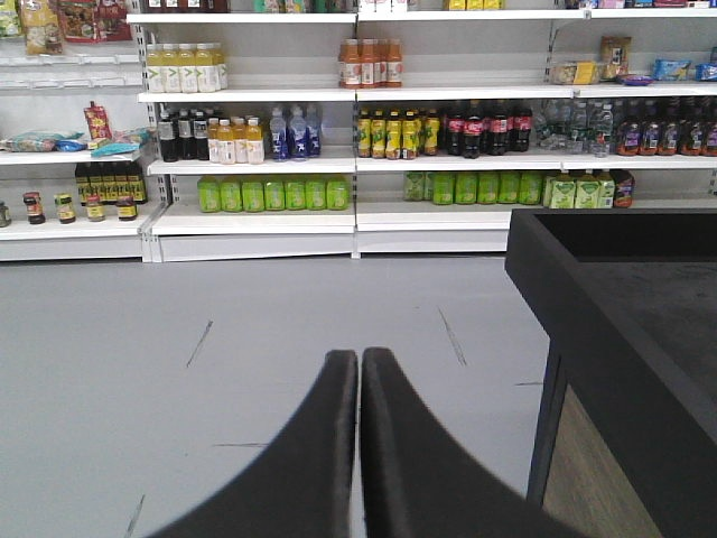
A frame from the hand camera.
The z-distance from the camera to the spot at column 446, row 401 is 62 in.
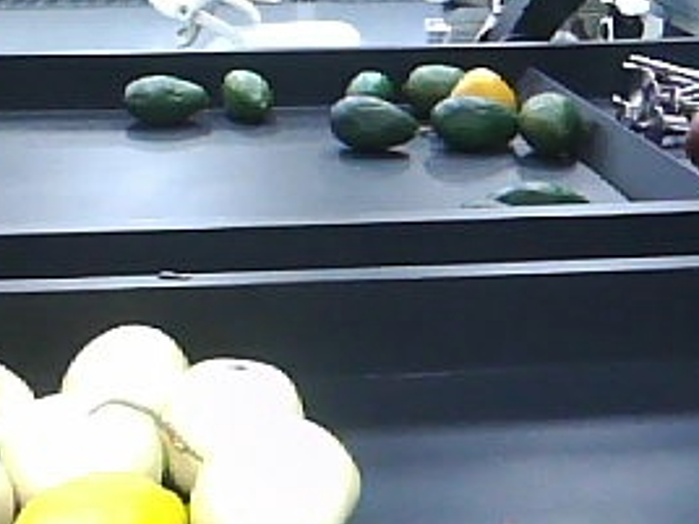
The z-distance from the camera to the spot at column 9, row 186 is 51 in.
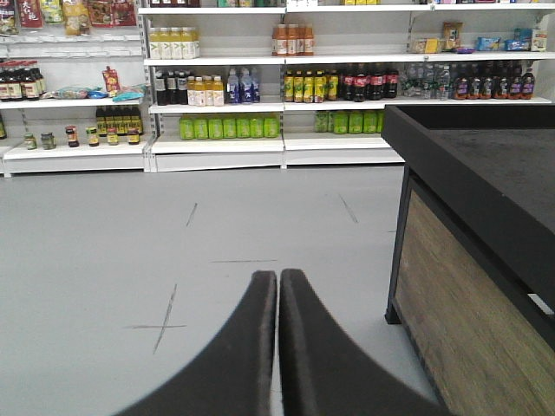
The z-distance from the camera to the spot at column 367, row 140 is 117 in.
